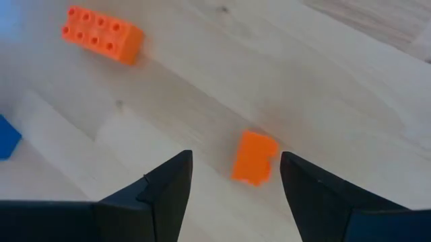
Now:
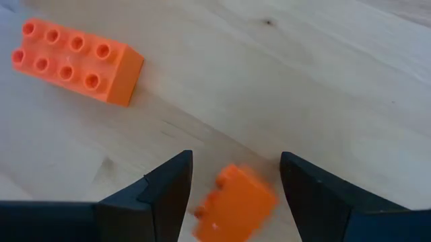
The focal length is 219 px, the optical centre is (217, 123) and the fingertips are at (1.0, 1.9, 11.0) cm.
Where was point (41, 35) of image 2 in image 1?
[79, 17]
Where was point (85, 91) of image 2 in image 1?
[105, 53]
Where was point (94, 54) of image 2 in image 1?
[111, 29]
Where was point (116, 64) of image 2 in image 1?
[124, 36]
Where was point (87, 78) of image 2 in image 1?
[107, 45]
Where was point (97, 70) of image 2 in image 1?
[112, 40]
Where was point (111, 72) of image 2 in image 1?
[121, 42]
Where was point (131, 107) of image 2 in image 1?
[134, 66]
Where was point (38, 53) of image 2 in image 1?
[77, 28]
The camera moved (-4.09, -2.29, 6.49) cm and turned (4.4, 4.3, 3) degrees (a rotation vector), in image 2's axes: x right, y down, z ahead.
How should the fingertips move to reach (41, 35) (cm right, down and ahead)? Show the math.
Match in image 1: (79, 17)
Lens distortion: small, but the point shifts too little to triangulate reliably
Depth by eye ≈ 12.6 cm
Right of the camera ≈ -10.3 cm
Down from the camera ≈ -5.2 cm
From the fingertips = (right, down, depth) - fingertips = (-10.3, -5.2, 12.6) - (1.0, 1.9, 11.0) = (-11.3, -7.1, 1.6) cm
Between the fingers? no
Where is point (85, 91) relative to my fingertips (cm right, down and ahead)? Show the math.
Match in image 1: (105, 53)
Lens distortion: small, but the point shifts too little to triangulate reliably
Depth by eye ≈ 11.9 cm
Right of the camera = (x - centre x) × depth / focal length = (85 - 217) × 11.9 / 219 = -7.2 cm
Down from the camera = (y - centre y) × depth / focal length = (91 - 123) × 11.9 / 219 = -1.7 cm
From the fingertips = (right, down, depth) - fingertips = (-7.2, -1.7, 11.9) - (1.0, 1.9, 11.0) = (-8.2, -3.6, 0.9) cm
Between the fingers? no
